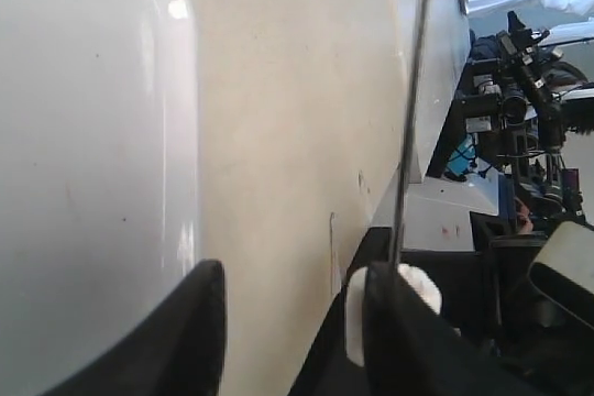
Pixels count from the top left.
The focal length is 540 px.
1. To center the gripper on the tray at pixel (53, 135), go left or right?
left
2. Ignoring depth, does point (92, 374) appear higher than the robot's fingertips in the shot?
no
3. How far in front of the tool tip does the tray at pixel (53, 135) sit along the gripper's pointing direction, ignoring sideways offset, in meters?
0.078
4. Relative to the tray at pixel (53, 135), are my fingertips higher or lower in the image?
lower
